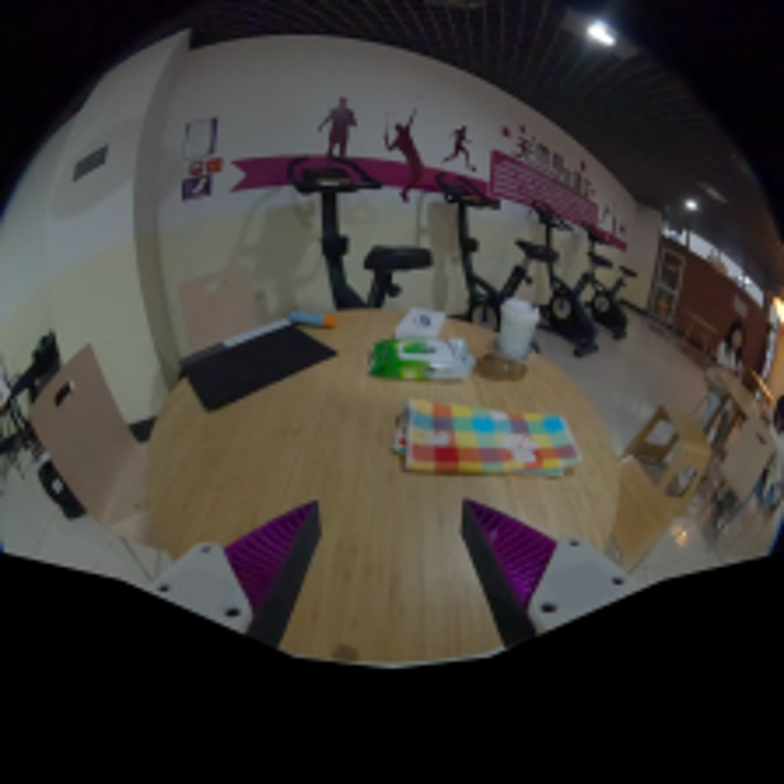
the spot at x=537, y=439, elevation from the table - 2 cm
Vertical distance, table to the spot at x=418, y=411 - 2 cm
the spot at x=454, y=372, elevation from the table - 2 cm
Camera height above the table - 33 cm
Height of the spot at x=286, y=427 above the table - 0 cm
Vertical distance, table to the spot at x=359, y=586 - 0 cm
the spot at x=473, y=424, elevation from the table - 2 cm
